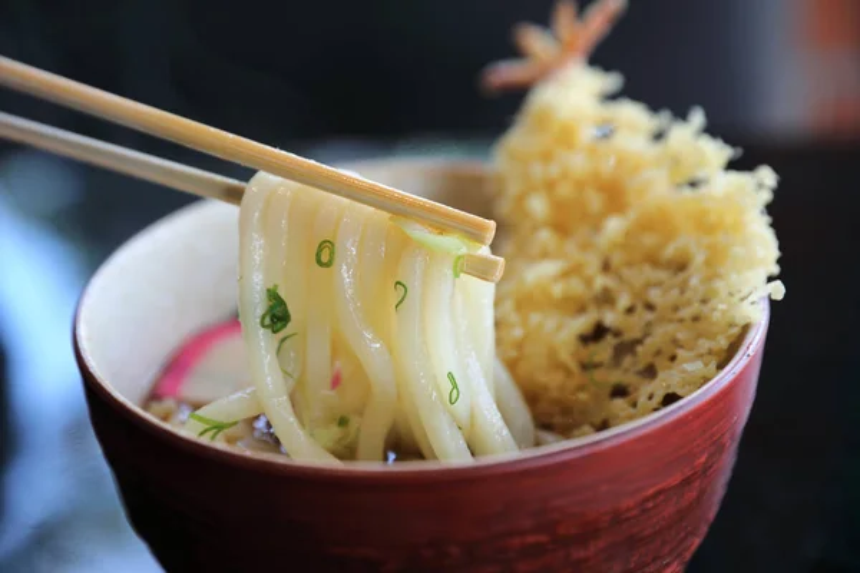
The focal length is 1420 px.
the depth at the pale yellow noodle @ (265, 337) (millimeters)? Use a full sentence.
In this image, the depth of the pale yellow noodle @ (265, 337) is roughly 261 mm.

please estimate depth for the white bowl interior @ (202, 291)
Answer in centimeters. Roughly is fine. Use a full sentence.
From the lens, the white bowl interior @ (202, 291) is about 34 cm away.

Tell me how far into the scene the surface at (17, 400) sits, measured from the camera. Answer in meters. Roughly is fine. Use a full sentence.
Seen from the camera, the surface at (17, 400) lies at a depth of 0.36 m.

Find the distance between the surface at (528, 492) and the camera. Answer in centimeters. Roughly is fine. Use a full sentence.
The surface at (528, 492) is at a depth of 23 cm.

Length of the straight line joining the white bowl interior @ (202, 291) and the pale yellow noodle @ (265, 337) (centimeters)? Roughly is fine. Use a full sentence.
The actual distance between the white bowl interior @ (202, 291) and the pale yellow noodle @ (265, 337) is close to 8 cm.

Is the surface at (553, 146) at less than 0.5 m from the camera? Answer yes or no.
yes

